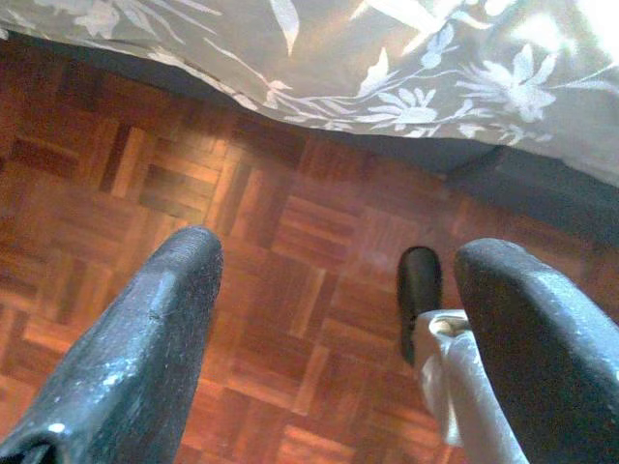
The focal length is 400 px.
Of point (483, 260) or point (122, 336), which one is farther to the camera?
point (483, 260)

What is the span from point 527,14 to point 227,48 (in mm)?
218

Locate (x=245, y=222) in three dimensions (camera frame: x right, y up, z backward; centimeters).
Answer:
(-11.4, 1.7, -68.7)

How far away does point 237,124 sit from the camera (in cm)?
68.2

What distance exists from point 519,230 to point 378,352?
1.078 ft

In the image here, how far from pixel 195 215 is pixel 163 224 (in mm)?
61

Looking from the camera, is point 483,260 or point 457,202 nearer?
point 483,260

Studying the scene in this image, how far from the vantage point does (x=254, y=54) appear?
1.013 ft

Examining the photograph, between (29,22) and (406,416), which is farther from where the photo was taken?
(406,416)

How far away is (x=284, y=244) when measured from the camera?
68.5 centimetres

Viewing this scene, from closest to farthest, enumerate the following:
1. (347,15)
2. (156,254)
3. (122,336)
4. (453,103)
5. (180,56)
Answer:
(122,336)
(156,254)
(347,15)
(453,103)
(180,56)

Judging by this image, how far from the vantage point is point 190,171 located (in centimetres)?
68.9

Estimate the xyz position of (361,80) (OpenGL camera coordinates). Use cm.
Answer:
(4.0, 11.6, -29.2)

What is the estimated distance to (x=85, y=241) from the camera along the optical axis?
27.54 inches

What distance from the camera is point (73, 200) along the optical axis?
27.48 inches

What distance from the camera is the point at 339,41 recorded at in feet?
0.87

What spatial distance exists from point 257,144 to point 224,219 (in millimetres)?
146

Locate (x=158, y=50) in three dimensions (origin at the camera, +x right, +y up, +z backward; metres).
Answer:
(-0.146, 0.177, -0.371)

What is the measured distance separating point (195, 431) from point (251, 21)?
69.3cm

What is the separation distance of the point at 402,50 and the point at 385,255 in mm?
458

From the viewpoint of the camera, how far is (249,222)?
27.04 inches

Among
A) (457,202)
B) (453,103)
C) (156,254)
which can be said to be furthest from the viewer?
(457,202)

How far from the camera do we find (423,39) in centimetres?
25.0
